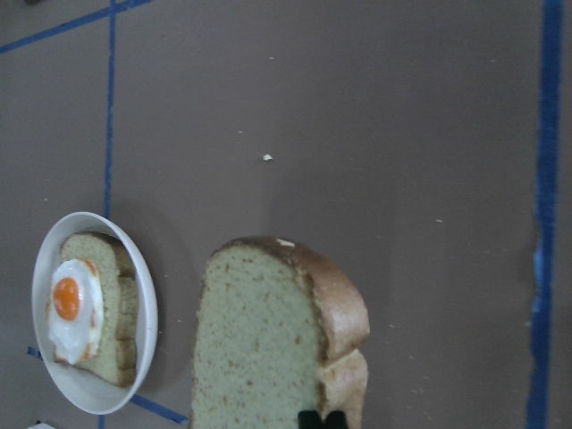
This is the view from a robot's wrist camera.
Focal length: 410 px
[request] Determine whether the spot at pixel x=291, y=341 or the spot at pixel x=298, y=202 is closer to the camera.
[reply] The spot at pixel x=291, y=341
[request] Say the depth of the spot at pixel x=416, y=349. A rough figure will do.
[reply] 264 millimeters
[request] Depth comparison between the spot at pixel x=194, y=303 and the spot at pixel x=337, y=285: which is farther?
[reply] The spot at pixel x=194, y=303
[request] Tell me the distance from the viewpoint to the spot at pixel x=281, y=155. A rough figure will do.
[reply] 321 millimeters
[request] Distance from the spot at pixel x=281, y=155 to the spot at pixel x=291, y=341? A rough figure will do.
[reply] 199 millimeters
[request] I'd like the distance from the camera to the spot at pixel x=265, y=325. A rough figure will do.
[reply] 151 millimeters
